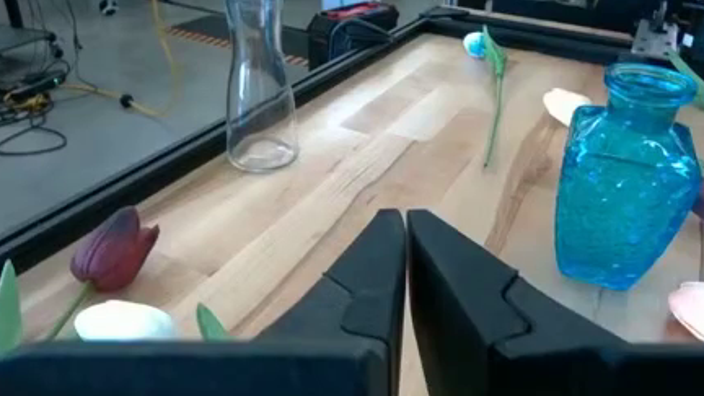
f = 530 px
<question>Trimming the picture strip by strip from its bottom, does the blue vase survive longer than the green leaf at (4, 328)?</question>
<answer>yes</answer>
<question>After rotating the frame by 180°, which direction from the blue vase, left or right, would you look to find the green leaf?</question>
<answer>right</answer>
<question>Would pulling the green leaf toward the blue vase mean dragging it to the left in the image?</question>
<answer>no</answer>
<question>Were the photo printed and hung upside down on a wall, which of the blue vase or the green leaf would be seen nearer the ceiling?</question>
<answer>the green leaf</answer>
